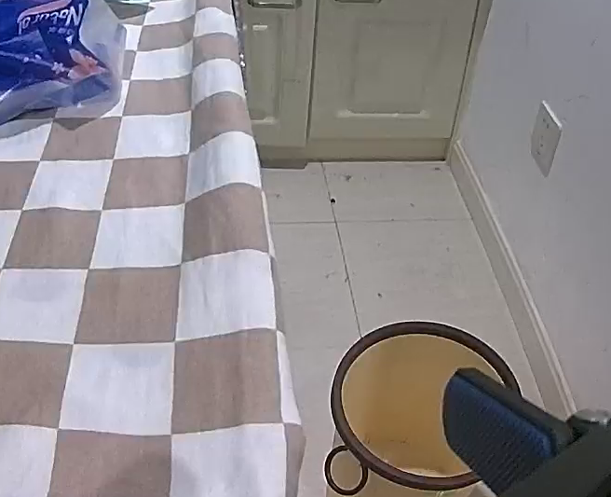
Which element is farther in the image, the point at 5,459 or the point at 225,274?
the point at 225,274

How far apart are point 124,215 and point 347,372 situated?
621mm

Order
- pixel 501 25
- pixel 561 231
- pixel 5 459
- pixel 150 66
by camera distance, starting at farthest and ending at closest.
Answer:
pixel 501 25
pixel 561 231
pixel 150 66
pixel 5 459

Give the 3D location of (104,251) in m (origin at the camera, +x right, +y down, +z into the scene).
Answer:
(-0.088, 0.002, 0.296)

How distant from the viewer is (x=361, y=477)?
2.733ft

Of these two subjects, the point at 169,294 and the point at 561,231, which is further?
the point at 561,231

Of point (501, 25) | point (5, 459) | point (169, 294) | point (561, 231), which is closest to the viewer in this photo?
point (5, 459)

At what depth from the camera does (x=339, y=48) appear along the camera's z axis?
142.9 centimetres

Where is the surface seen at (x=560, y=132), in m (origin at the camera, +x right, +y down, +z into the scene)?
(0.448, -0.194, 1.145)

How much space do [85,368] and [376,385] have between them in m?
0.795

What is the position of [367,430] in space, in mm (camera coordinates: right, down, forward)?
(101, 285, 1067)

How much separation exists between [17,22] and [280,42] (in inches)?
43.01

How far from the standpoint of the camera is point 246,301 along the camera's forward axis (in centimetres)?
27.4

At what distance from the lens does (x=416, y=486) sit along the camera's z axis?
0.780 m

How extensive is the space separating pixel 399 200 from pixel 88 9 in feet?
4.114

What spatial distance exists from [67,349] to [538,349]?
3.632ft

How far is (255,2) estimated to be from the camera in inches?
51.82

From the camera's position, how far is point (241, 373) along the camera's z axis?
0.824 feet

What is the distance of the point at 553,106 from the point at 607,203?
23.8 centimetres

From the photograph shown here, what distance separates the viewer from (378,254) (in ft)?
4.728

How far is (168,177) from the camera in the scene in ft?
1.108

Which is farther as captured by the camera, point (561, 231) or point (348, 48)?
point (348, 48)

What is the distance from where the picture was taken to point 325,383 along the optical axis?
1192 mm
